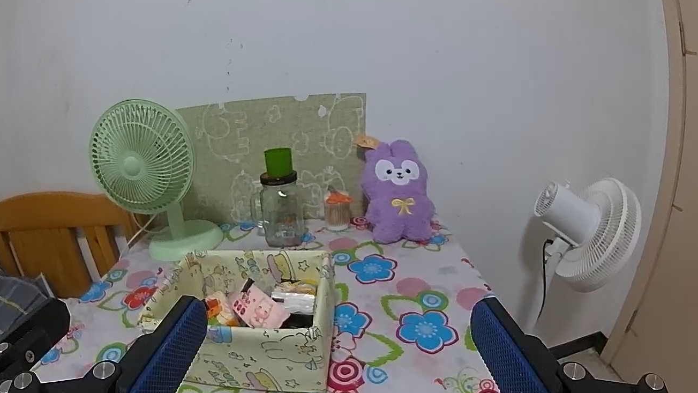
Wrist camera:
Someone meant to say 'the right one' of the white floor fan and the purple plush bunny, as the camera sees them, but said 'the left one' by mistake. Which did they intend, the white floor fan or the purple plush bunny? the white floor fan
A point one quarter of the way from the white floor fan toward the purple plush bunny lies on which side of the white floor fan, left or right? left
If the camera pans steadily, which direction, right or left, makes the pale fabric storage box located at [234, 356] drop out of view soonest? right
Which side edge, left or right, would the pale fabric storage box located at [234, 356] leave the frame through if it took the longest horizontal path out? right
